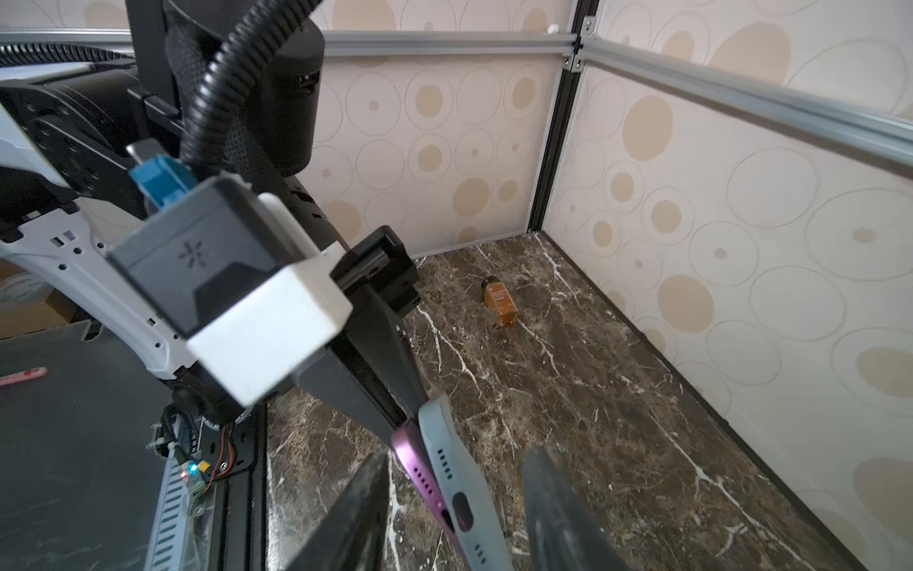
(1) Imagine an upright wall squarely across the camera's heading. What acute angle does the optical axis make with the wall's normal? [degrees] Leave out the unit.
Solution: 44
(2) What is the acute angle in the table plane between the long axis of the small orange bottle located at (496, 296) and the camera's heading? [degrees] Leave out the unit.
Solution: 24
